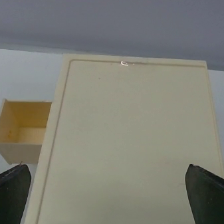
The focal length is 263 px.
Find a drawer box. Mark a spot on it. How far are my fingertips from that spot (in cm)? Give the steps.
Where the fingertips would meet: at (106, 170), depth ~ 14.9 cm
Drawer box: at (20, 151), depth ~ 36.2 cm
Forward = object depth - fingertip depth = 36.2 - 14.9 = 21.3 cm
Right of the fingertips ~ -11.8 cm
Down from the fingertips ~ 0.3 cm
Straight-line distance = sqrt(forward**2 + right**2 + down**2) = sqrt(21.3**2 + (-11.8)**2 + 0.3**2) = 24.4 cm
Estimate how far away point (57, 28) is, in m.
0.621
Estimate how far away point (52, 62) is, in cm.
63.1
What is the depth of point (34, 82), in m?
0.598
